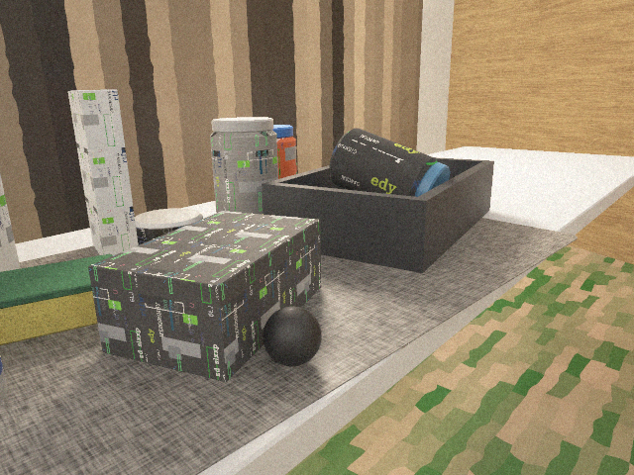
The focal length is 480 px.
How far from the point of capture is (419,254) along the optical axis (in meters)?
0.479

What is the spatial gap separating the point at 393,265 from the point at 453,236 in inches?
4.29

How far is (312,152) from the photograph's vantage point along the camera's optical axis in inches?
50.06

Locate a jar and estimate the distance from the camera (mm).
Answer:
[243,161], 587 mm

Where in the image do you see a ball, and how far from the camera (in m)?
[291,335], 0.304 m

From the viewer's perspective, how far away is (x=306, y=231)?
40.5 centimetres

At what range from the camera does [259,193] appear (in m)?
0.604

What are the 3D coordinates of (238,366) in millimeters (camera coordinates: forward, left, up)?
(318, 52, -86)

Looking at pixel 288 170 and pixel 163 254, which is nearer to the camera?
pixel 163 254

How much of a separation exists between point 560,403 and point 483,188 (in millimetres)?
1250

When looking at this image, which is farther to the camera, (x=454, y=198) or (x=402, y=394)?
(x=402, y=394)

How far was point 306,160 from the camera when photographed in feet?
4.133

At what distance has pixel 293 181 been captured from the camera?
59.4cm

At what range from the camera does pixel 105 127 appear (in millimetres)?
485

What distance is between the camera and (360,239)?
1.676 feet

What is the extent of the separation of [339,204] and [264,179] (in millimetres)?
134

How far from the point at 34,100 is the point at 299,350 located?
693mm

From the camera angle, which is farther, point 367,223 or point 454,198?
point 454,198

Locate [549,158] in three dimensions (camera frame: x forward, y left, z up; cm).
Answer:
(124.0, -60.3, 20.5)

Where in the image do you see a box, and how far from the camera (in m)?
(104,169), 0.494 m
